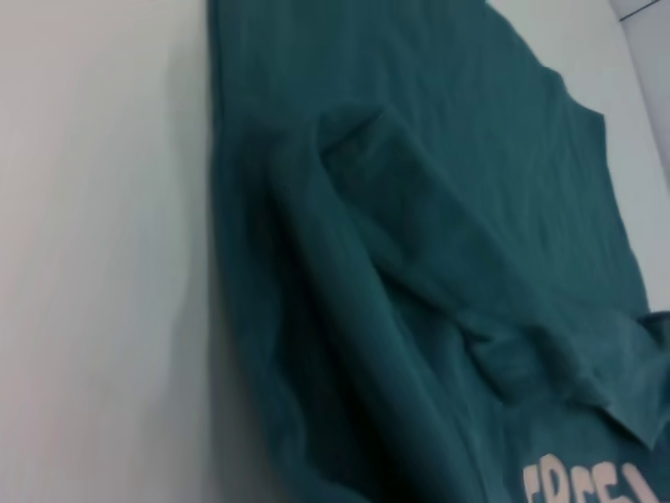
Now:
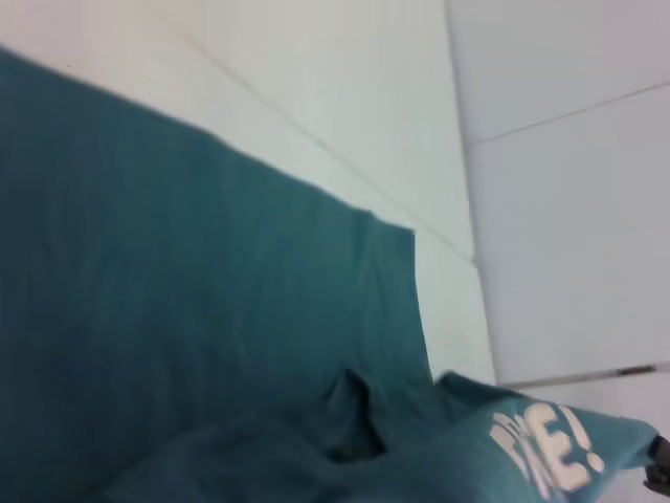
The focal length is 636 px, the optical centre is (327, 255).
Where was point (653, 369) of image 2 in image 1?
out of view
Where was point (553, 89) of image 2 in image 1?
out of view
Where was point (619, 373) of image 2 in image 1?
out of view
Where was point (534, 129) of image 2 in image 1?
out of view
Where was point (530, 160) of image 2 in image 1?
out of view
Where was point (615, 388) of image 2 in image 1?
out of view
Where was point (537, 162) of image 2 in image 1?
out of view
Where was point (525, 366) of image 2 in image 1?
out of view
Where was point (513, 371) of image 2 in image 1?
out of view
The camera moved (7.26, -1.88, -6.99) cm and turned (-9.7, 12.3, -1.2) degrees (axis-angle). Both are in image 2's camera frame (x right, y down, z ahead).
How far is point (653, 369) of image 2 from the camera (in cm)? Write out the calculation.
Match in image 1: out of view, so can't triangulate
Depth ≈ 80.6 cm
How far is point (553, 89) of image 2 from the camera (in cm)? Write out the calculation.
Match in image 1: out of view, so can't triangulate
Depth ≈ 96.4 cm
